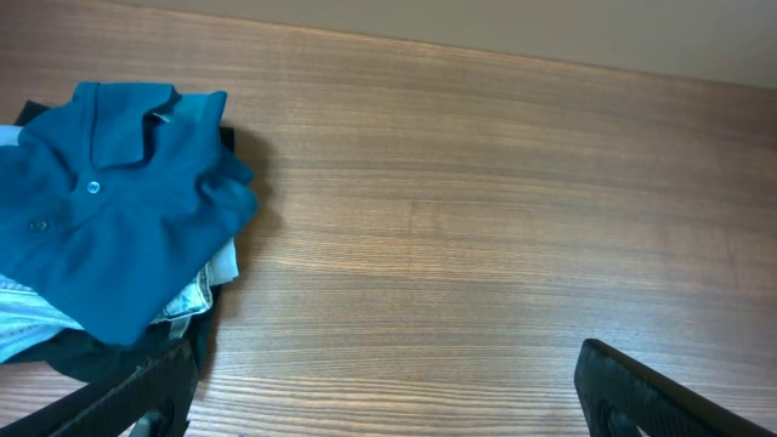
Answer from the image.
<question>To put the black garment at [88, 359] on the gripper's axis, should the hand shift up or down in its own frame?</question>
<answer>Down.</answer>
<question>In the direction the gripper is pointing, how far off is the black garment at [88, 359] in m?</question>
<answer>0.211 m.</answer>
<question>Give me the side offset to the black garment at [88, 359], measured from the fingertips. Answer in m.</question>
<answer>0.295 m to the left.</answer>
